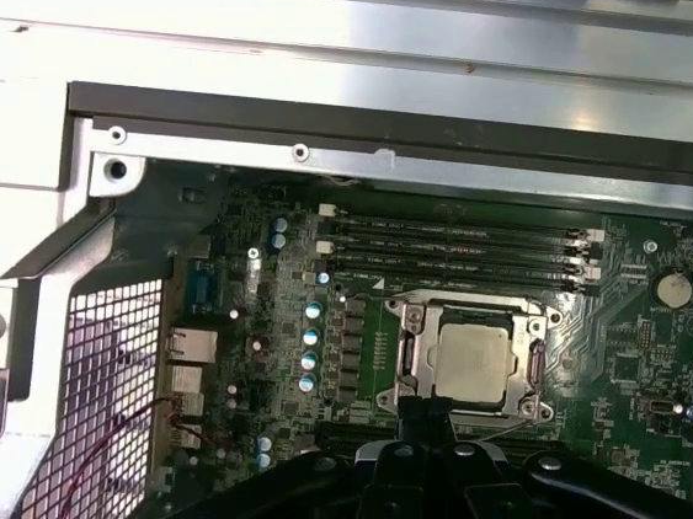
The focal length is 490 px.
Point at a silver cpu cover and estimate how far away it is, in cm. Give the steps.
Position in the image: (472, 347)
Edge pixels: (397, 351), (543, 365)
Apparent size = √((543 − 397)² + (365 − 351)²) = 147 px
Actual size ≈ 8.3 cm
Distance = focal length × actual size / apparent size = 490 × 8.3 / 147 = 27.7 cm
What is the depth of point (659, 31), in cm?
30.8
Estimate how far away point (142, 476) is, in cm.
23.8
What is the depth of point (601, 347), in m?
0.283
